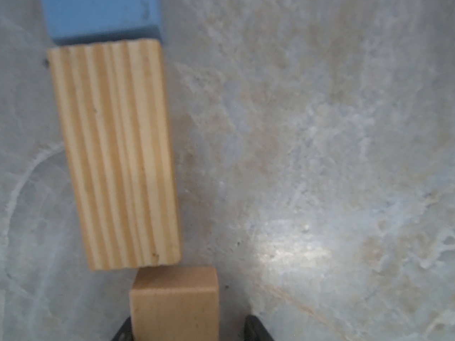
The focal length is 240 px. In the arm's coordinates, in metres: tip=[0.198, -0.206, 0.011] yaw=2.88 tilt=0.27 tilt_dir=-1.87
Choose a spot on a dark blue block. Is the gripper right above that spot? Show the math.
Dark blue block: pixel (100, 5)
Going straight down, the gripper lands at: (193, 324)
Error right in the image ≈ -0.022 m
Error up in the image ≈ 0.098 m
Image right, in the arm's axes = (cos(yaw), sin(yaw)) = (cos(2.88), sin(2.88)) = (-0.966, 0.259)
Image up, in the arm's axes = (-sin(yaw), cos(yaw)) = (-0.259, -0.966)
Move = error right × image right + error up × image up = -0.022 × (-0.966, 0.259) + 0.098 × (-0.259, -0.966) = (-0.004, -0.100) m
Goal = tip + move = (0.198, -0.206) + (-0.004, -0.100) = (0.194, -0.306) m
Length of the move = √((-0.004)² + (-0.100)²) = 0.100 m
Lined up (within 0.02 m)? 0.100 ≥ 0.02, so no
